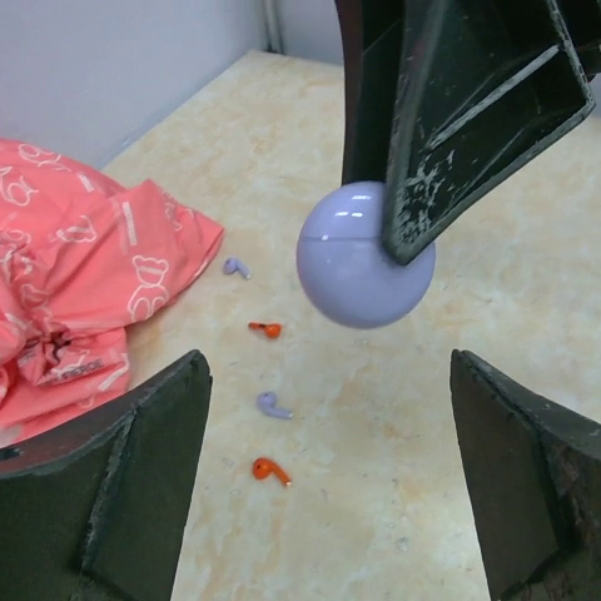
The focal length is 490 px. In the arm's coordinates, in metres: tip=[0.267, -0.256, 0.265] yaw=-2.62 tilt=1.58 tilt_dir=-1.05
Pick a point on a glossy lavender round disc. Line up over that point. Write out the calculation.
Glossy lavender round disc: pixel (351, 281)
Spot straight below the gripper: (375, 562)
Gap right in the image ≈ 0.008 m, after correcting for the viewing angle (in raw pixels, the point is left of the landing spot)
Gap up in the image ≈ 0.021 m
Image right, in the arm's axes = (cos(yaw), sin(yaw)) = (cos(-2.62), sin(-2.62)) = (-0.867, -0.498)
Image up, in the arm's axes = (-sin(yaw), cos(yaw)) = (0.498, -0.867)
Move = gap right × image right + gap up × image up = 0.008 × (-0.867, -0.498) + 0.021 × (0.498, -0.867) = (0.004, -0.022) m
New position = tip + move = (0.267, -0.256) + (0.004, -0.022) = (0.271, -0.278) m
Length of the move = √(0.004² + (-0.022)²) = 0.022 m
Lined up to begin with (within 0.02 m)? 0.022 ≥ 0.02, so no
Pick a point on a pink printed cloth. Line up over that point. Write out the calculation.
Pink printed cloth: pixel (61, 257)
Spot straight below the gripper: (375, 562)
Gap right in the image ≈ -0.260 m
Gap up in the image ≈ 0.227 m
Image right, in the arm's axes = (cos(yaw), sin(yaw)) = (cos(-2.62), sin(-2.62)) = (-0.867, -0.498)
Image up, in the arm's axes = (-sin(yaw), cos(yaw)) = (0.498, -0.867)
Move = gap right × image right + gap up × image up = -0.260 × (-0.867, -0.498) + 0.227 × (0.498, -0.867) = (0.338, -0.067) m
New position = tip + move = (0.267, -0.256) + (0.338, -0.067) = (0.605, -0.323) m
Length of the move = √(0.338² + (-0.067)²) = 0.345 m
Lined up to begin with (within 0.02 m)? 0.345 ≥ 0.02, so no
